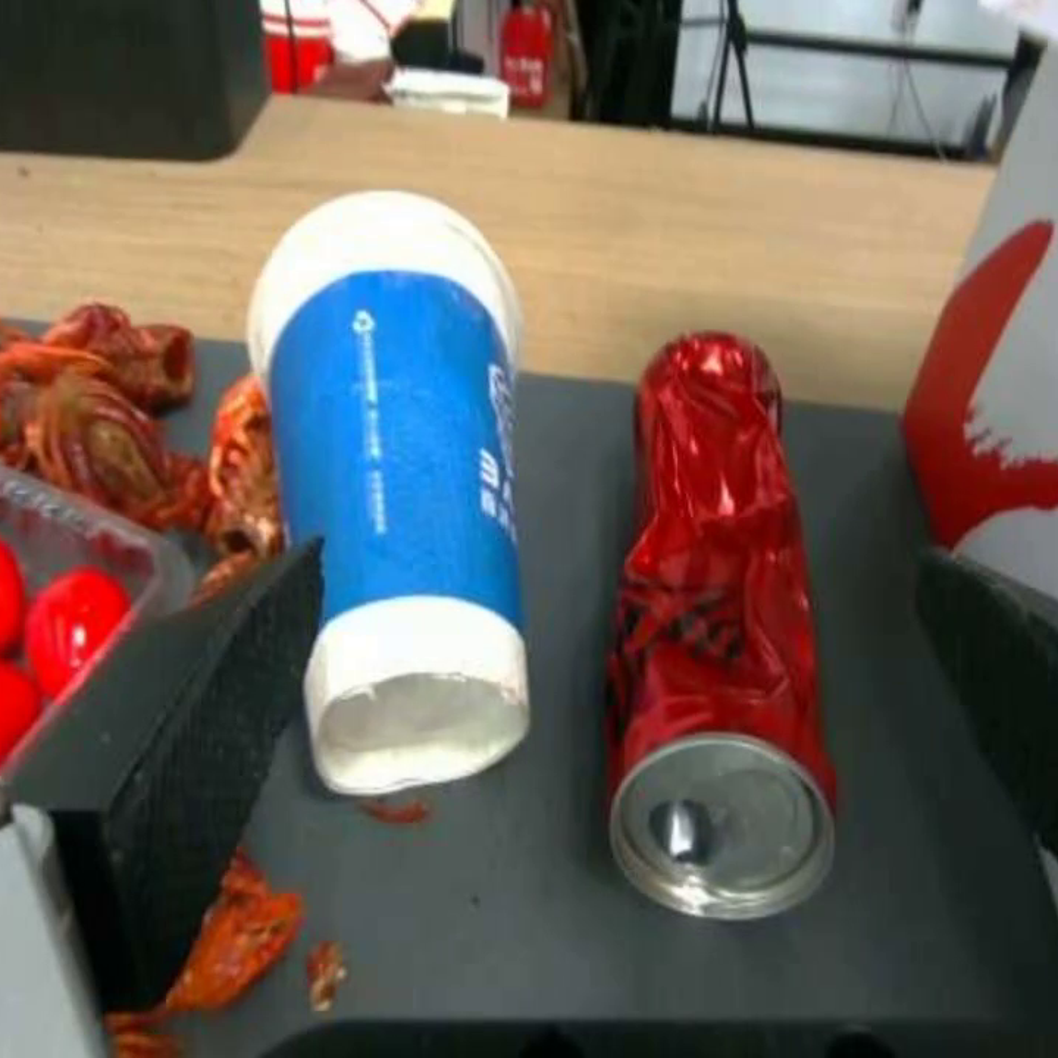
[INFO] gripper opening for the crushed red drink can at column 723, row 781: 0.05 m
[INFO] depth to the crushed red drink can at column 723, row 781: 0.17 m
